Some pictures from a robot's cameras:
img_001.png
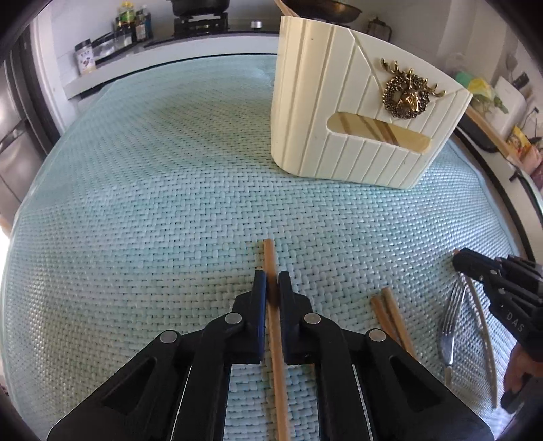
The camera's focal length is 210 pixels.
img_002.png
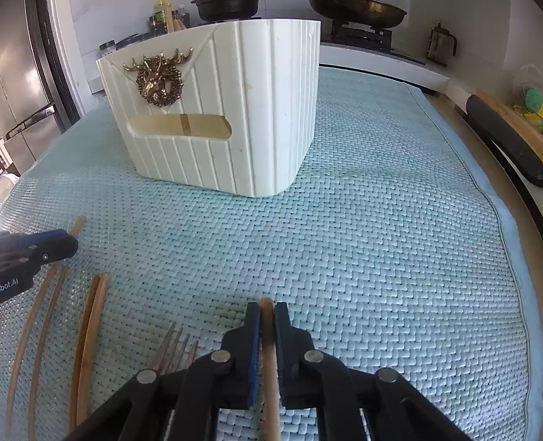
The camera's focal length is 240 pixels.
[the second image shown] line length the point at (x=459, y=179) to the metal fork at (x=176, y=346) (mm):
297
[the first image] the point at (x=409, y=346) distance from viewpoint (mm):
97
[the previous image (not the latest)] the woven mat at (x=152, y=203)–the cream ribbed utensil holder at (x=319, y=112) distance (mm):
139
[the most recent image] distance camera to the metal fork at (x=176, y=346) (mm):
107
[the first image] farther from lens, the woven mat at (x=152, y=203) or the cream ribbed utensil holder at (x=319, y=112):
woven mat
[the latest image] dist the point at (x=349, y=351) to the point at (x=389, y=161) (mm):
184
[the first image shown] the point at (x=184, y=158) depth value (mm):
175
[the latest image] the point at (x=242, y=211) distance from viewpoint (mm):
172
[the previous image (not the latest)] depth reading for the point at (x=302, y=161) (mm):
157
